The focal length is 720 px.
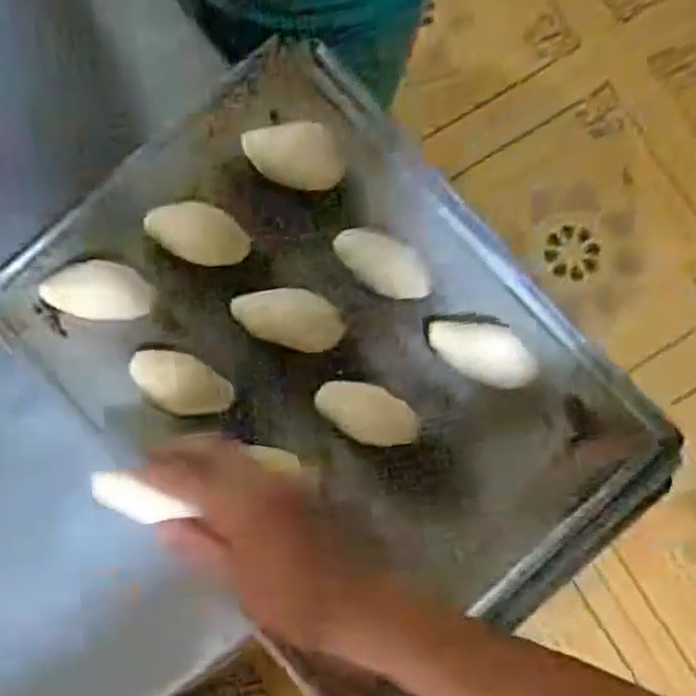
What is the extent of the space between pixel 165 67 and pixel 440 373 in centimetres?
38.8

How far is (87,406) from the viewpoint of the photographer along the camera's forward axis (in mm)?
544

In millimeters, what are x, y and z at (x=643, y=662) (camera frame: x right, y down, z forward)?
(539, 580, 1340)

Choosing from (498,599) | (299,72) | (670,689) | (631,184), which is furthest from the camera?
(631,184)

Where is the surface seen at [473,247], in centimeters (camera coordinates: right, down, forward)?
(9.6, -7.6, 60.3)

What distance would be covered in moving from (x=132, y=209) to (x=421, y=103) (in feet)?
3.882

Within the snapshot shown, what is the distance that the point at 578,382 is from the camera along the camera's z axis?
1.875 feet

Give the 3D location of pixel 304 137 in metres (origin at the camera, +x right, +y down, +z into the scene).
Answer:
(-0.036, -0.161, 0.588)

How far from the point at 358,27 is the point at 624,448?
0.733 metres

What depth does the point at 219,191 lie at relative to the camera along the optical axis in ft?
1.905

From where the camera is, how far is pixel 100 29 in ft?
2.152

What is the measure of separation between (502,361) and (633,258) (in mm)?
1116

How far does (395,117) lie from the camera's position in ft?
5.213

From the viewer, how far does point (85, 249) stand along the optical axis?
55.4 cm

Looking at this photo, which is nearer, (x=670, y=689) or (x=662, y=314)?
(x=670, y=689)

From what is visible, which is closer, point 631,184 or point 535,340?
point 535,340

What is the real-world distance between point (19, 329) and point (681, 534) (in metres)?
1.280

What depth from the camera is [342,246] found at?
573 millimetres

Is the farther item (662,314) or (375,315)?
(662,314)

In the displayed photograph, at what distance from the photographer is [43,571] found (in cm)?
71.4

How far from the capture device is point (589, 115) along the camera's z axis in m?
1.549

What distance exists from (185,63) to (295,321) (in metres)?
0.318

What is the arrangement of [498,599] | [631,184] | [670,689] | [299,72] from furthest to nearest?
[631,184] → [670,689] → [299,72] → [498,599]
